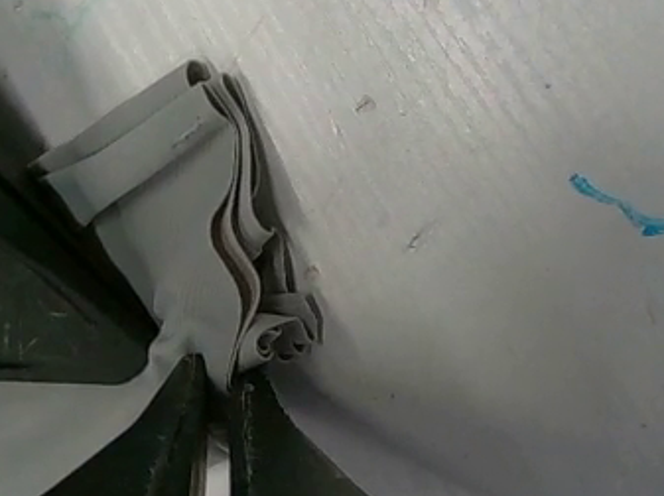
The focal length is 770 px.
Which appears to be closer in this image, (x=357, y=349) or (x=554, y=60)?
(x=554, y=60)

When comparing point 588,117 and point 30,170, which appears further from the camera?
point 30,170

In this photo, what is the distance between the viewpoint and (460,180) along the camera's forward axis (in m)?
0.125

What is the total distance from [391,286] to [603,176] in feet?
0.128

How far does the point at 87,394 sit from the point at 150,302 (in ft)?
0.112

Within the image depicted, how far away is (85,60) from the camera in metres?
0.153

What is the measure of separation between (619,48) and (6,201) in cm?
10.5

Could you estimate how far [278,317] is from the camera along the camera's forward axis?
0.451ft

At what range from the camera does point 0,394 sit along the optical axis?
18.3cm

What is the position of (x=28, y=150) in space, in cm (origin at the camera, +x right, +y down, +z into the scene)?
(-6.7, -2.2, 16.6)

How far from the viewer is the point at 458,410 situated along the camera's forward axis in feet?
0.438

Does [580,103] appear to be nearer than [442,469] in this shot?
Yes

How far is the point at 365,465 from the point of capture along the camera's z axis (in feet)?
0.473

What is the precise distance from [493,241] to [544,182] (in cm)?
1.2

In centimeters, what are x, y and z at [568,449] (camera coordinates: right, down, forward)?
(3.8, 3.2, 12.6)

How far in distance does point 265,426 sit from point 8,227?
2.51 inches

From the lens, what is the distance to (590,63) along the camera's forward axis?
11.3 cm

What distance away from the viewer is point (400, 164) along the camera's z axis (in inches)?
5.05

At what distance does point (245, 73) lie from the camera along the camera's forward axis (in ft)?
0.451

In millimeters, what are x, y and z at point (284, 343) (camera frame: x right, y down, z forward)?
(-9, 18, 142)
